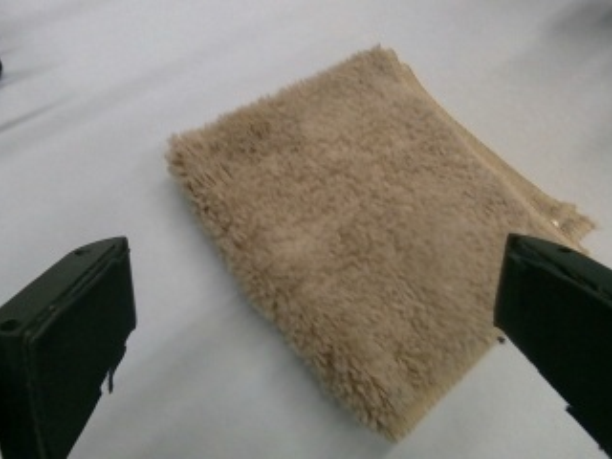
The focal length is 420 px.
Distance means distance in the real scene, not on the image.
the point at (421, 54)–the point at (362, 96) distance = 73 millimeters
est. distance the point at (435, 341) to the point at (245, 354) = 63 millimeters
more remote of the point at (362, 96) and the point at (8, 276) = the point at (362, 96)
the point at (176, 261) distance from viewpoint = 152 millimeters
depth at the point at (421, 54) = 236 millimeters
the point at (245, 354) camera depth = 142 millimeters
